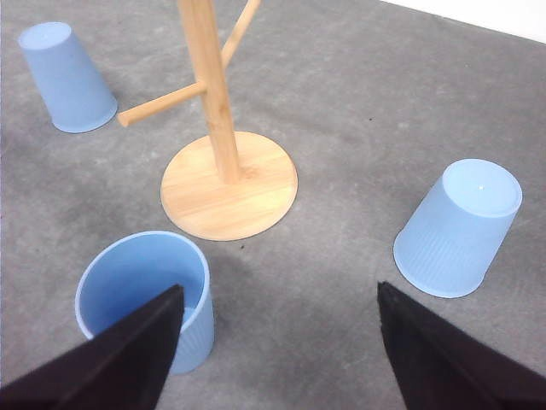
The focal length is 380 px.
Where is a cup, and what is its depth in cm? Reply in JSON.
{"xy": [446, 247], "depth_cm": 30.9}
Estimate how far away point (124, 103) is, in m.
0.528
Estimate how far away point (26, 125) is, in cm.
50.6
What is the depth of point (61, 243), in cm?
39.5
